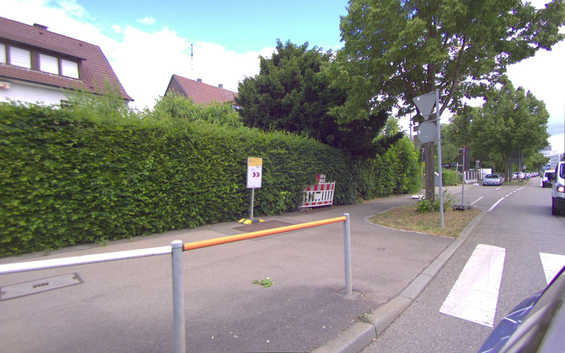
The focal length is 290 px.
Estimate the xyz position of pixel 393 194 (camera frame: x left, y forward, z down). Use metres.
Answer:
(-7.16, 18.24, 1.25)

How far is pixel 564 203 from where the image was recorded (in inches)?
398

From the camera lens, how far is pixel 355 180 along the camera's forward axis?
14.0 metres

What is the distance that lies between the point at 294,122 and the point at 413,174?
1049 cm

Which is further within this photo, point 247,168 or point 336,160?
point 336,160

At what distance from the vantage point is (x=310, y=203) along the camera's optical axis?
1131 centimetres

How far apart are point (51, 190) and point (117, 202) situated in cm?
114

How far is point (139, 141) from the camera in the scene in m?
6.46

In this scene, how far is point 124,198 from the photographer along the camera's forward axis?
6.21 meters

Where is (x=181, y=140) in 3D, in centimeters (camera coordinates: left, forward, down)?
(234, 705, -75)

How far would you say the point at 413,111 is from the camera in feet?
39.4

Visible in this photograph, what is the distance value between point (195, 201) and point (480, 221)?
26.9 ft

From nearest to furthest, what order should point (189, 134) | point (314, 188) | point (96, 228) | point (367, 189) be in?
point (96, 228) < point (189, 134) < point (314, 188) < point (367, 189)

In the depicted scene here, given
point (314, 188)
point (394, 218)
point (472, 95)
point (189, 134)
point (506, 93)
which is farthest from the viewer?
point (506, 93)

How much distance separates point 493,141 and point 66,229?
45705 mm

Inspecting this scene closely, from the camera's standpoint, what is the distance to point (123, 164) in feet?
20.0

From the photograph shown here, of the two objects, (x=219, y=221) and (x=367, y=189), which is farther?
(x=367, y=189)

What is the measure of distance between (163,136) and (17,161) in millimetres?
2558

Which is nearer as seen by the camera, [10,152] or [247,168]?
[10,152]

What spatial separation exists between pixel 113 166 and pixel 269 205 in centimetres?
469

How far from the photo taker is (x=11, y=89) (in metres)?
14.5

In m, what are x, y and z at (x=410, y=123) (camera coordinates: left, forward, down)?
(-4.83, 10.68, -1.76)

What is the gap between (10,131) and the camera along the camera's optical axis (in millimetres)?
4939
